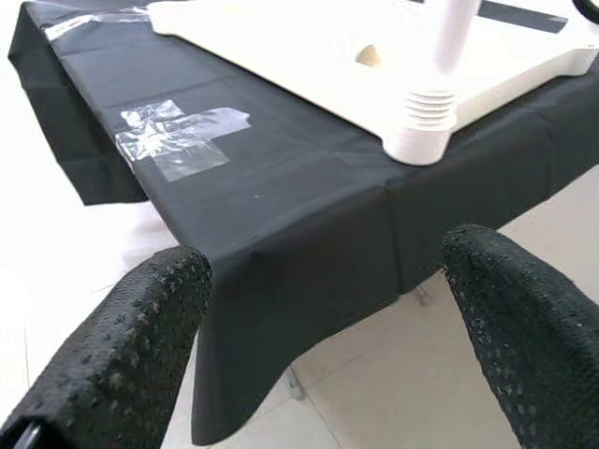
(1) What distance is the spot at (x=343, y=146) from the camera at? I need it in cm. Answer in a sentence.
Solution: It's roughly 34.4cm from the lens.
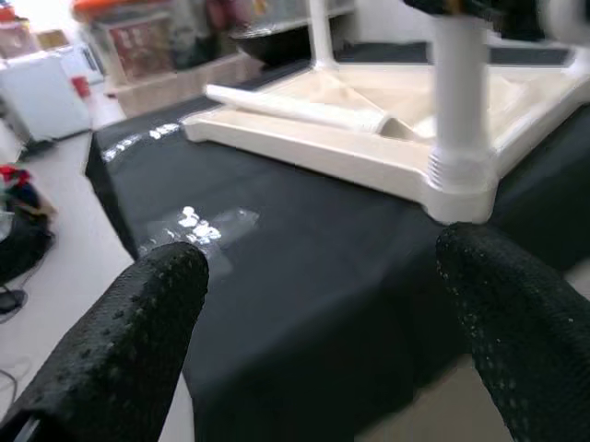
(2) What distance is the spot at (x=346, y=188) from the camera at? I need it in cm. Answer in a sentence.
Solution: It's roughly 41.1cm from the lens.
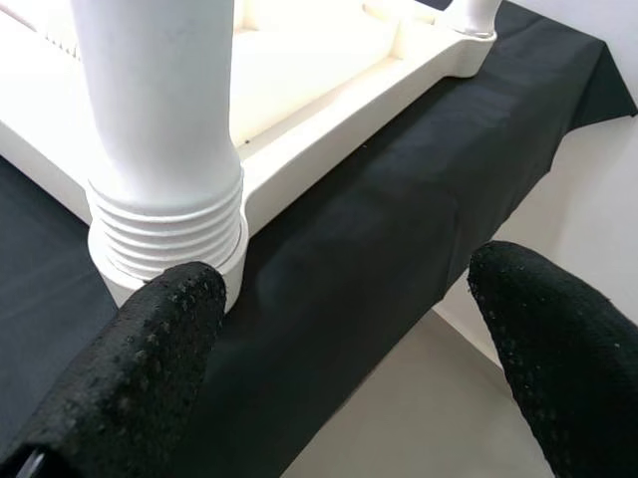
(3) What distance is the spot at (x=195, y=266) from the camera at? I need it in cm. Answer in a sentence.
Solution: It's roughly 9.6cm from the lens.
